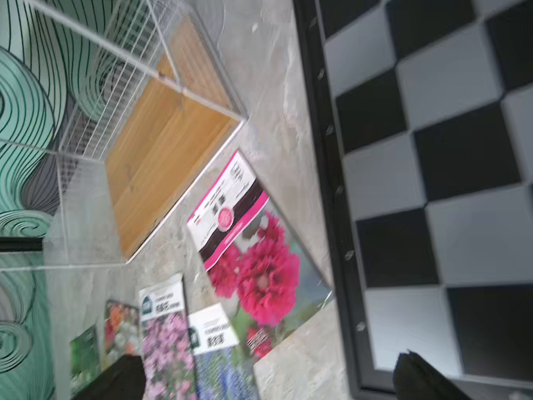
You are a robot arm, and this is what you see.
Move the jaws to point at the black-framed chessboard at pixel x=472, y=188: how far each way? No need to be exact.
4 inches to the right, 2 inches up
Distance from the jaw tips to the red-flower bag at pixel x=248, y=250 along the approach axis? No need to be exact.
7 inches
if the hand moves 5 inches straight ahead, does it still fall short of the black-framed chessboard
no
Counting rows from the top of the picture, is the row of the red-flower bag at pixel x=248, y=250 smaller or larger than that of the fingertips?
smaller
